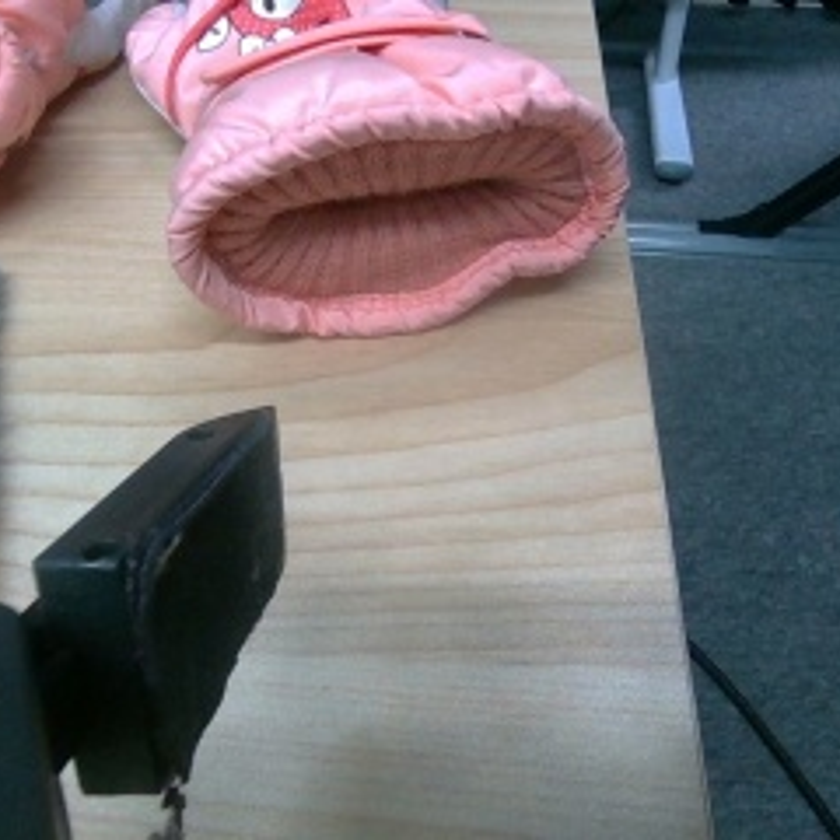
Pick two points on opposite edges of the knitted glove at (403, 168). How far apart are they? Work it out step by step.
Physical size ~ 9.4 cm
Opposite edges: (176, 168), (624, 168)
Size in the image = 624 - 176 = 448 px
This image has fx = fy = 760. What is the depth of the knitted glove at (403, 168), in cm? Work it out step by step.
Depth = focal length * physical size / size in the image = 760 * 9.4 / 448 = 15.9 cm
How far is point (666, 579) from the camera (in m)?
0.135
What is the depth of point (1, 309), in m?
0.183
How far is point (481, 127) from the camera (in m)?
0.148
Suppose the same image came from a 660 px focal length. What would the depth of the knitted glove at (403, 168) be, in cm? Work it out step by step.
Depth = focal length * physical size / size in the image = 660 * 9.4 / 448 = 13.8 cm
